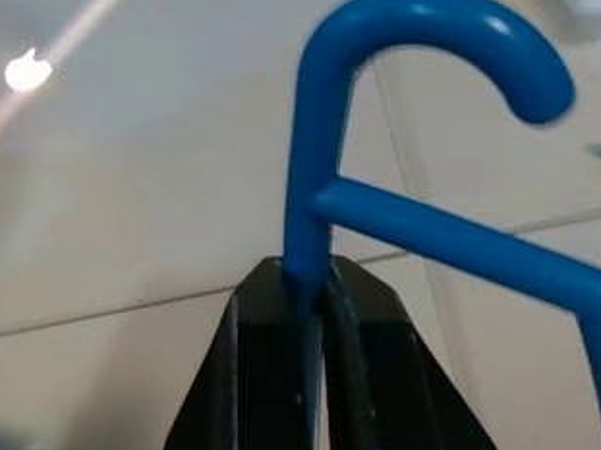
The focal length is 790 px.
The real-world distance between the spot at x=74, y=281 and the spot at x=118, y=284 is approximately 50 millimetres.
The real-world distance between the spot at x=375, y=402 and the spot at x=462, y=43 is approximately 36 millimetres.
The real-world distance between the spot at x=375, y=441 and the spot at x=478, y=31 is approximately 40 millimetres.
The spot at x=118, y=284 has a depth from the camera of 812 millimetres.
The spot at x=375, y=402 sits 76 millimetres from the camera.
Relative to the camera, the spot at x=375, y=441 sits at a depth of 73 millimetres.
